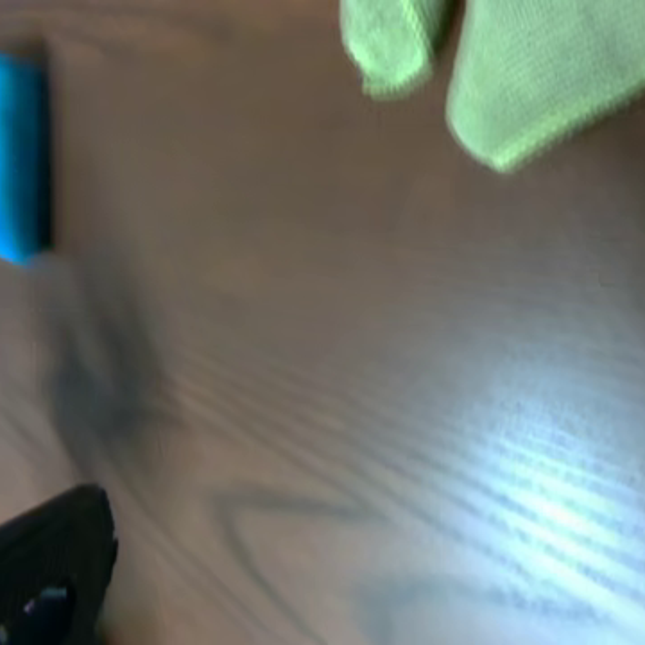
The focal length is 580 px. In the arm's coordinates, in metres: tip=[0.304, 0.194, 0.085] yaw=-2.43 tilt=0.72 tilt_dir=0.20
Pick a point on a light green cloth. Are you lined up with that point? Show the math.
Light green cloth: pixel (558, 56)
Where the gripper would land if lowered straight down: (580, 412)
Gap right in the image ≈ -0.005 m
Gap up in the image ≈ 0.100 m
Image right, in the arm's axes = (cos(yaw), sin(yaw)) = (cos(-2.43), sin(-2.43)) = (-0.757, -0.653)
Image up, in the arm's axes = (-sin(yaw), cos(yaw)) = (0.653, -0.757)
Move = gap right * image right + gap up * image up = -0.005 * (-0.757, -0.653) + 0.100 * (0.653, -0.757) = (0.069, -0.072) m
New position = tip + move = (0.304, 0.194) + (0.069, -0.072) = (0.373, 0.122) m
Length of the move = sqrt(0.069^2 + (-0.072)^2) = 0.100 m
Lined up (within 0.02 m)? 0.100 >= 0.02, so no
